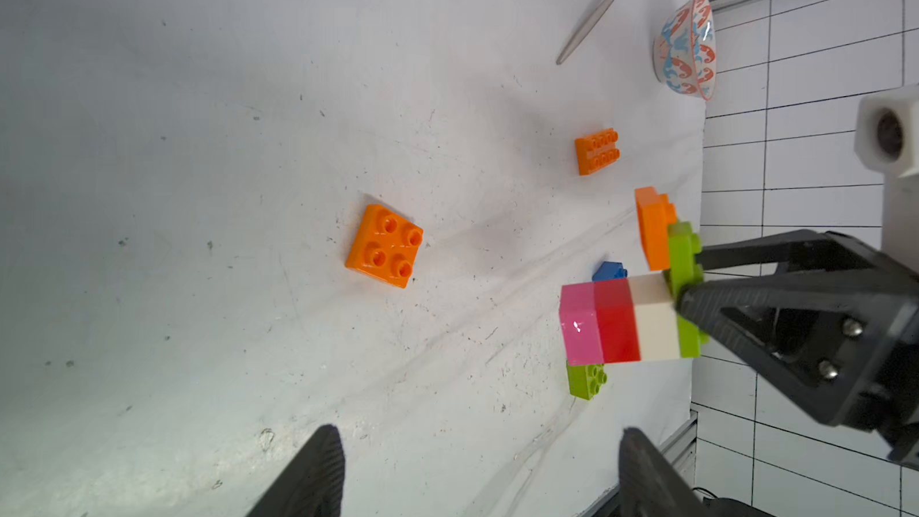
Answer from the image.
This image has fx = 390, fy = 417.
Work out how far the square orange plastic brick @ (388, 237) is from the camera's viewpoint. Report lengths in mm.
Roughly 194 millimeters from the viewpoint.
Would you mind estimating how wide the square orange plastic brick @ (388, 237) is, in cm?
Somewhere near 3.3 centimeters.
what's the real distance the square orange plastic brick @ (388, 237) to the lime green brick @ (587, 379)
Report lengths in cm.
I'd say 23.1 centimeters.
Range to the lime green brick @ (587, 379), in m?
About 0.337 meters from the camera.
